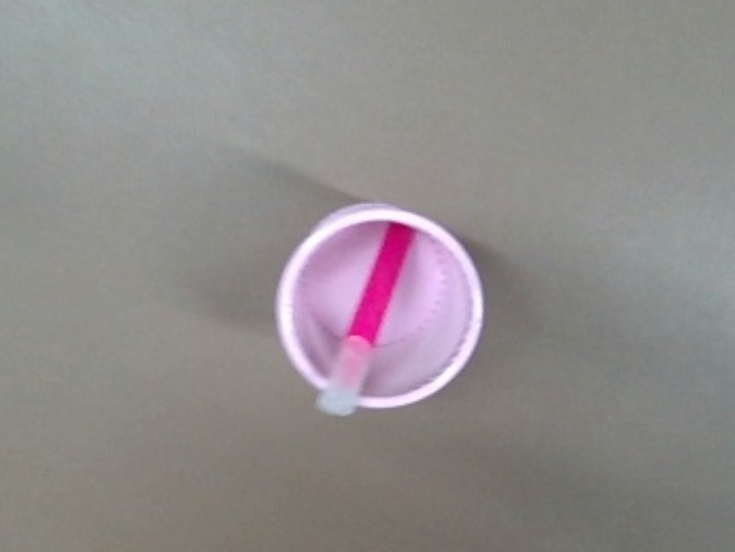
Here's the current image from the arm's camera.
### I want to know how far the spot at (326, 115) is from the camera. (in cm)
~44.5 centimeters

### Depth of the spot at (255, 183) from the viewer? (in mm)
~450 millimeters

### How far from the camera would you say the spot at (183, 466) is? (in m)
~0.473 meters

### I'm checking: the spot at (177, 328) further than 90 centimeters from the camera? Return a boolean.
false

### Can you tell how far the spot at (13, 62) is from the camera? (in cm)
~43.6 centimeters

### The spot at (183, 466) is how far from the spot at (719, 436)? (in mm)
~318 millimeters

